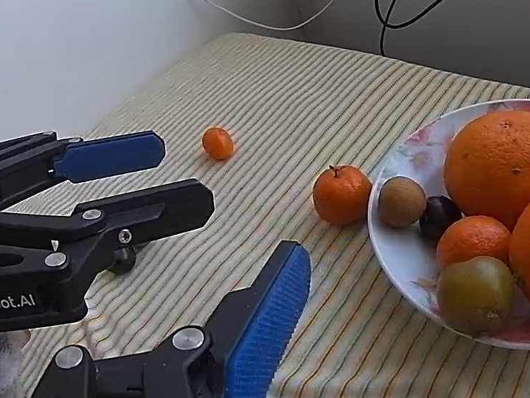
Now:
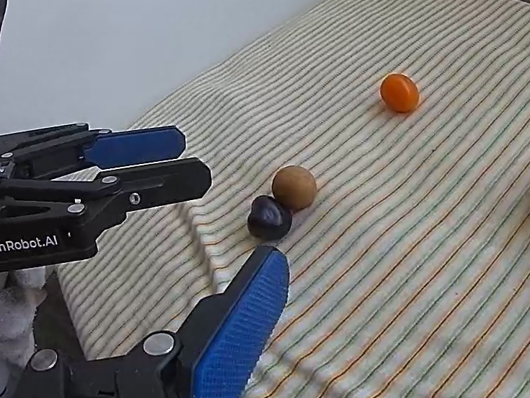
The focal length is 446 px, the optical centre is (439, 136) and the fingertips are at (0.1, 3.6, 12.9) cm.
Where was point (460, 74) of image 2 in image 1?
[270, 120]
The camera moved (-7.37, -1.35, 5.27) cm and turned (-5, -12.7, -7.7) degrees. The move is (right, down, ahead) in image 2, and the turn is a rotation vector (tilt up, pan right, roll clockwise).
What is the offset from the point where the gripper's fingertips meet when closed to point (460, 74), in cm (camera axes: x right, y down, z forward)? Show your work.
Same point in image 1: (270, 120)
Lens distortion: too large to triangulate
Depth by eye: about 33.1 cm
Right of the camera = (x - centre x) * depth / focal length = (460 - 439) * 33.1 / 446 = 1.6 cm
Down from the camera = (y - centre y) * depth / focal length = (74 - 136) * 33.1 / 446 = -4.6 cm
Offset = (right, down, depth) - fingertips = (1.6, -4.6, 33.1) - (0.1, 3.6, 12.9) = (1.5, -8.2, 20.2) cm
Would the fingertips close on that exact spot? no
